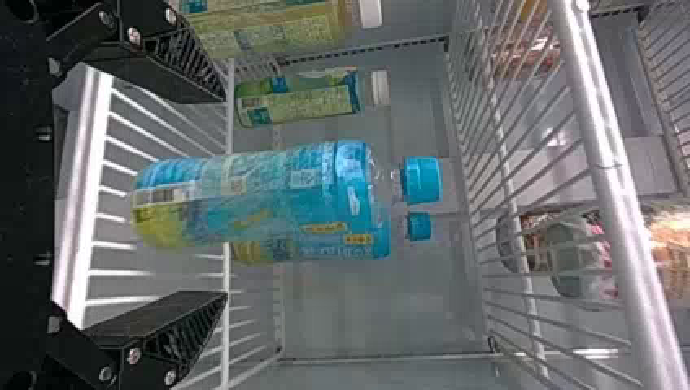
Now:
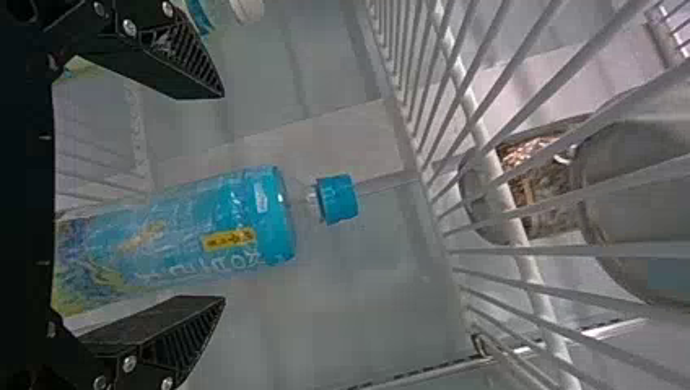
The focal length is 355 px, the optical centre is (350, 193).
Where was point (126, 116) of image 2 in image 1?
[270, 140]
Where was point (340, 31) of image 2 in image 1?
[427, 103]
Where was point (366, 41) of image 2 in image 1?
[446, 116]
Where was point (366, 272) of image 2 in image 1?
[419, 279]
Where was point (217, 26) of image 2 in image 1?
[362, 110]
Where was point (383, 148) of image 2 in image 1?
[445, 194]
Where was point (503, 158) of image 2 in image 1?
[524, 222]
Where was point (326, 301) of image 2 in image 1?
[386, 294]
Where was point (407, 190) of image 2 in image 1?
[458, 226]
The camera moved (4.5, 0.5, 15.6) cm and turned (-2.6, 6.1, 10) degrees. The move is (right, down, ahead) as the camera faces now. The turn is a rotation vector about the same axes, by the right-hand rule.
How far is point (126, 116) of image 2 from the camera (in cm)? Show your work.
Same point in image 1: (270, 140)
Lens distortion: small
Corrected for the turn = (270, 140) rotated by (2.6, -6.1, -10) degrees = (219, 140)
Disparity in x = 219 − 126 = 93 px
Pixels from centre = 219 − 350 = -131 px
Depth = (focal length × move right − pixels from centre × move ahead) / disparity = (355 × 4.5 − (-131) × 15.6) / 93 = (1597.5 − (-2043.6)) / 93 = 3641.1 / 93 = 39.2 cm
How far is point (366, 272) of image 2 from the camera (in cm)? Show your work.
Same point in image 1: (419, 279)
Lens distortion: small
Corrected for the turn = (419, 279) rotated by (2.6, -6.1, -10) degrees = (392, 251)
Disparity in x = 392 − 366 = 26 px
Pixels from centre = 392 − 350 = 42 px
Depth = (focal length × move right − pixels from centre × move ahead) / disparity = (355 × 4.5 − 42 × 15.6) / 26 = (1597.5 − 655.2) / 26 = 942.3 / 26 = 36.2 cm
